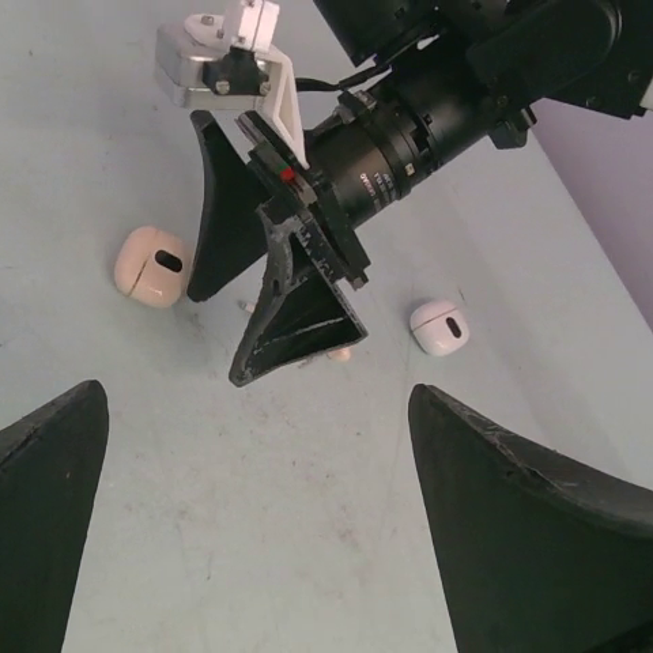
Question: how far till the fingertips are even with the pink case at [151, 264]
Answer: 181 millimetres.

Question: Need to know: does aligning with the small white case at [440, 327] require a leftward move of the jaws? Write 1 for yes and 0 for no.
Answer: 0

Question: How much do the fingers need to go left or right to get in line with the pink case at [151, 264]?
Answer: 66 millimetres to the left.

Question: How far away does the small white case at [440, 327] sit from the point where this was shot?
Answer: 473 millimetres.

